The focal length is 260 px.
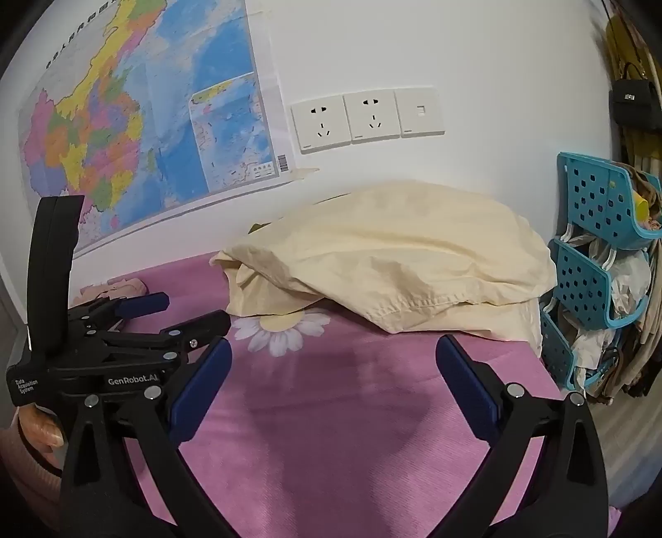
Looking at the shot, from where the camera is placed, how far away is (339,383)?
0.667 feet

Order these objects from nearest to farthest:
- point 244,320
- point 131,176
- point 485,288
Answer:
1. point 485,288
2. point 244,320
3. point 131,176

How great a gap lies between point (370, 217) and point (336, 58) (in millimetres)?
282

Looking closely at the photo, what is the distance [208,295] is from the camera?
40.3cm

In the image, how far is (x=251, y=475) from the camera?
131 mm

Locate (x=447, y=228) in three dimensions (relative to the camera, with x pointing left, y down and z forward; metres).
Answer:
(-0.124, -0.048, 0.252)

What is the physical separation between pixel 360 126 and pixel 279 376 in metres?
0.368

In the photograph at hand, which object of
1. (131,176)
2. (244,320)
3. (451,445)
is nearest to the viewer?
(451,445)

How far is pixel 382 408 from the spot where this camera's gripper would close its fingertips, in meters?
0.087

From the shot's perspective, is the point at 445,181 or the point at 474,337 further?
the point at 445,181

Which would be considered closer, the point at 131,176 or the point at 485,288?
the point at 485,288

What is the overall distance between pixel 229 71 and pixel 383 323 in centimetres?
44.5

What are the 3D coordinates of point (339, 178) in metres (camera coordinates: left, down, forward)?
(-0.014, -0.152, 0.395)

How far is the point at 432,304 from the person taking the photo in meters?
0.190

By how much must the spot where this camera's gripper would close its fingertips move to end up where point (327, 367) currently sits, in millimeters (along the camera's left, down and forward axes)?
(5, 50, 93)

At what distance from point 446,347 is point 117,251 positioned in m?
0.647

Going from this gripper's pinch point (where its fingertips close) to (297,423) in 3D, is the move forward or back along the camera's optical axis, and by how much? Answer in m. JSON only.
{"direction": "forward", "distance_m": 0.044}

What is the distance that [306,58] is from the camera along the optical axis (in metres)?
0.303

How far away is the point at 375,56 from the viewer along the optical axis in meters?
0.301

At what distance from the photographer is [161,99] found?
307mm

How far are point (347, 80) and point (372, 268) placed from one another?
1.051ft

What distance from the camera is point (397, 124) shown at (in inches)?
13.94

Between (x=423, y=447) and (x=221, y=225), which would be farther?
(x=221, y=225)

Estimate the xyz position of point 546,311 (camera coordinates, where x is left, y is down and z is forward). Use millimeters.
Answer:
(-550, 98, 475)

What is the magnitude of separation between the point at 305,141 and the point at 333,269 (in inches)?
9.96

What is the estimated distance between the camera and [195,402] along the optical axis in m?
0.066

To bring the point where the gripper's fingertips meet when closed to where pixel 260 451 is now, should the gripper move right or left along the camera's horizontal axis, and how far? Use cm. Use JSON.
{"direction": "left", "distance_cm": 5.3}
